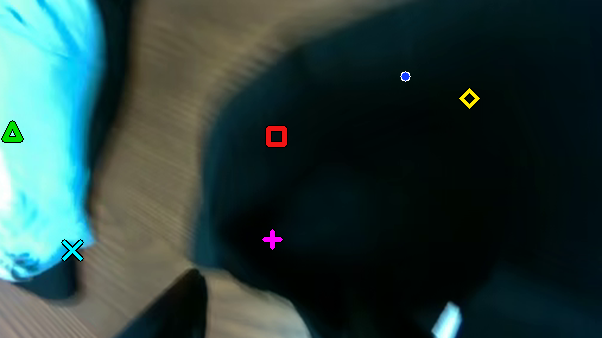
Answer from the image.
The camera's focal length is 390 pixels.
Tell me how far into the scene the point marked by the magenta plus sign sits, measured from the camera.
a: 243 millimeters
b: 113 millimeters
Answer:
a
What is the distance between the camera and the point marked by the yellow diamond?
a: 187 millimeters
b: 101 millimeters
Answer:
a
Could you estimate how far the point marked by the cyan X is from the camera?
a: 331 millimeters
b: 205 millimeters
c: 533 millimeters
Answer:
a
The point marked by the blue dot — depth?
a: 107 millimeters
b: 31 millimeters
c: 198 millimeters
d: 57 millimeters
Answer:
c
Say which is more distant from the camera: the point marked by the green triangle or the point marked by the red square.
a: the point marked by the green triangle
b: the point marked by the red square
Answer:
a
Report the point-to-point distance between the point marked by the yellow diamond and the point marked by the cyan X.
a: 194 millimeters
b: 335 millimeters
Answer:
b
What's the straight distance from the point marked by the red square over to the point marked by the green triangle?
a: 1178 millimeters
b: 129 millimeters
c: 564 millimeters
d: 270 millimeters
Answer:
d
